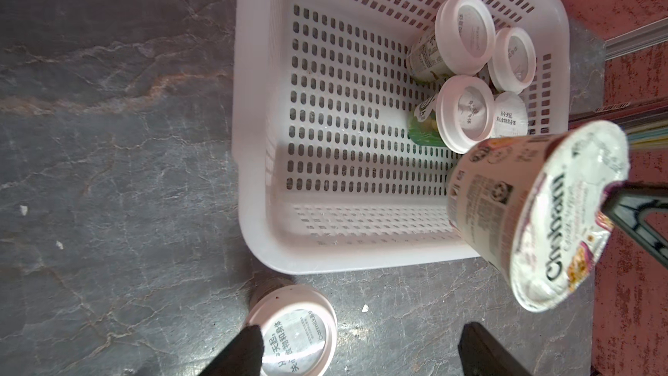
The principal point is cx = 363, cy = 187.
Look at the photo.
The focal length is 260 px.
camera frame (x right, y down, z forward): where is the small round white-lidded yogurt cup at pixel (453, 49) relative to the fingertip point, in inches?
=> [3.5, -6.9, 6.1]
